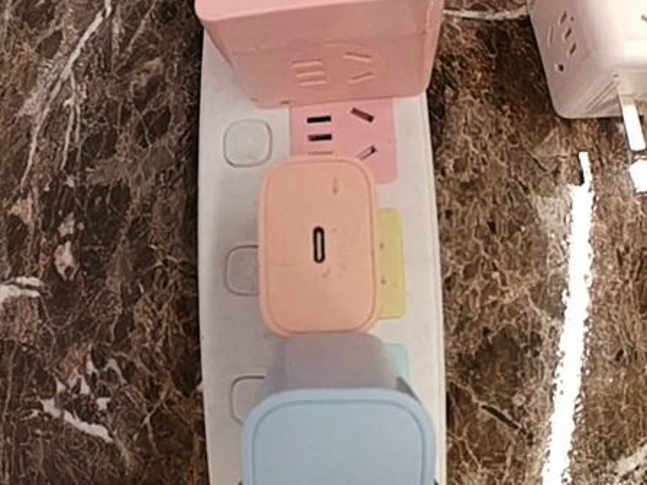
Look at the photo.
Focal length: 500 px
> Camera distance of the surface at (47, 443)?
18.9 centimeters
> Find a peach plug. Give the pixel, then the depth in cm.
(322, 248), 11.1 centimeters
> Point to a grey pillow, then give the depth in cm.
not in view
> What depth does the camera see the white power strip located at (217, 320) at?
15.6 centimeters
